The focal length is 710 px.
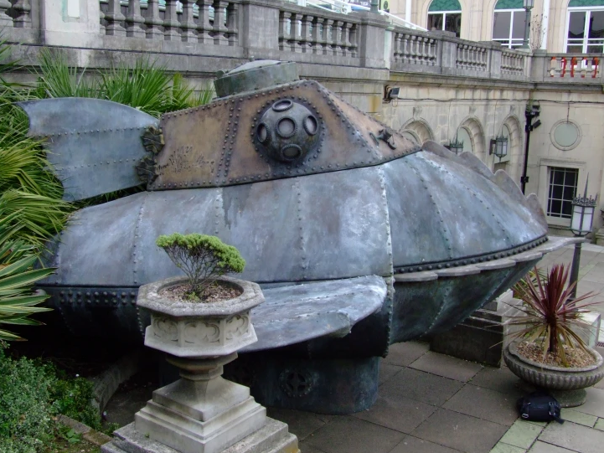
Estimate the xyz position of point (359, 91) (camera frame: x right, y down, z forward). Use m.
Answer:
(0.97, -2.26, 11.89)

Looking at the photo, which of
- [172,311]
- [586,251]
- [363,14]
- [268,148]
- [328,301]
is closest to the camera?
[172,311]

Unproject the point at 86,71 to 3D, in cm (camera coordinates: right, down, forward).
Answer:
(-224, -161, 739)

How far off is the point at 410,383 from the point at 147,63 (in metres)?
4.37

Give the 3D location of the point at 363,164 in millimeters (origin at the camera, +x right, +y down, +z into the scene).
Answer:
(493, -499, 5725)

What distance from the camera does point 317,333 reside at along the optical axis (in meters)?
4.21

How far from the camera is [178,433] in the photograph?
13.3 ft

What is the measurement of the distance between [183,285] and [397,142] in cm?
274

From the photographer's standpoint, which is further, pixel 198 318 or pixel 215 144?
pixel 215 144

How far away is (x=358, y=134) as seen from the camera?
576 cm

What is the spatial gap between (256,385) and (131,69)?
3.71 meters

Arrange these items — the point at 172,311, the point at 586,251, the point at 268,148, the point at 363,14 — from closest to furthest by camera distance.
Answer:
the point at 172,311 → the point at 268,148 → the point at 363,14 → the point at 586,251

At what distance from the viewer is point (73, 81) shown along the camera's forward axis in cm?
680

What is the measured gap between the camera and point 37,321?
527cm

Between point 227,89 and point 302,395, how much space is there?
2789 mm

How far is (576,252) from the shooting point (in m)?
9.23

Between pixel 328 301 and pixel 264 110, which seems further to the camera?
pixel 264 110

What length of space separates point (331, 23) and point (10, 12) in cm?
527

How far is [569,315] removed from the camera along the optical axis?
7.08 meters

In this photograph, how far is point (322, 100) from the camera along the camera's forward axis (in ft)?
18.9

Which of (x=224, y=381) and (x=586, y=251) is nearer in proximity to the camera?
(x=224, y=381)

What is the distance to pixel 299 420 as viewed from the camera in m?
6.32

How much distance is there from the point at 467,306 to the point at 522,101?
1528 centimetres
